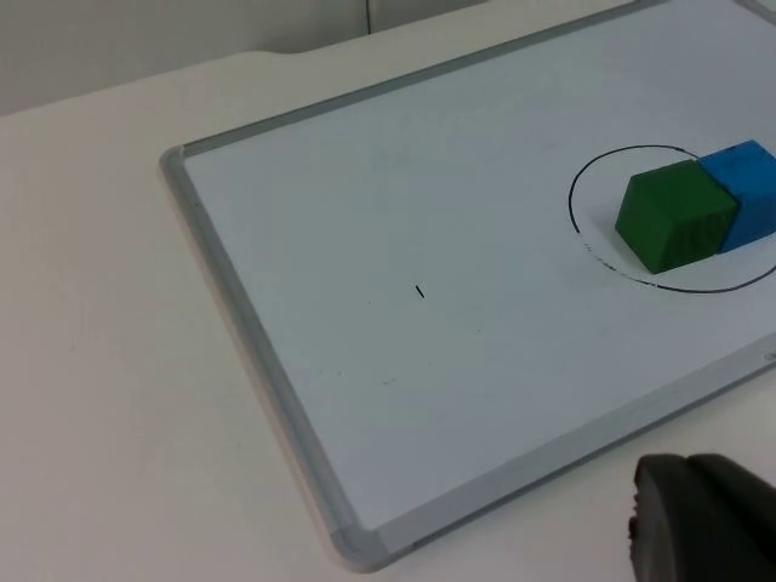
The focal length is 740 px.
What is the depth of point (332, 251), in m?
0.539
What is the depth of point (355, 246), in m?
0.540
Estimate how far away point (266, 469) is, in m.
0.427
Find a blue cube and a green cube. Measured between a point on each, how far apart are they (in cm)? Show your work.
Blue cube: at (746, 195), depth ~ 48.6 cm
Green cube: at (673, 217), depth ~ 47.7 cm
Gap across the image ~ 5.2 cm
Depth gap = 48.6 - 47.7 = 0.9 cm
Distance = sqrt(gap across the image**2 + depth gap**2) = sqrt(5.2**2 + 0.9**2) = 5.3 cm
